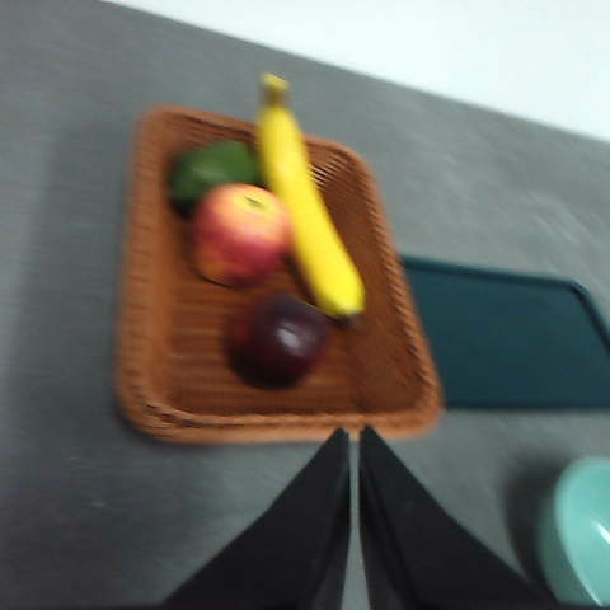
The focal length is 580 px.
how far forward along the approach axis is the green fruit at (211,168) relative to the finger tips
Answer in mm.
335 mm
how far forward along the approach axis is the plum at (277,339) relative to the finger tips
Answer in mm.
216 mm
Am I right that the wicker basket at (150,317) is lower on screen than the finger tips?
no
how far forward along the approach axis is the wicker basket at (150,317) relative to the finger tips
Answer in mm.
208 mm
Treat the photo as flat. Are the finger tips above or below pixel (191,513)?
above
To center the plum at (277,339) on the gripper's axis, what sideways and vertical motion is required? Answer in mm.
left: 48 mm, down: 71 mm
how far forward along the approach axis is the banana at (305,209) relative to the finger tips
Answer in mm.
345 mm
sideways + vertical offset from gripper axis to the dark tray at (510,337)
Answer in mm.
right: 144 mm, down: 145 mm
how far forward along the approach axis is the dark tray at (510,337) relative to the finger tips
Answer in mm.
389 mm
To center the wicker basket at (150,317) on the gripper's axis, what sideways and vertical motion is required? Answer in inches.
left: 4.7 in, down: 2.1 in
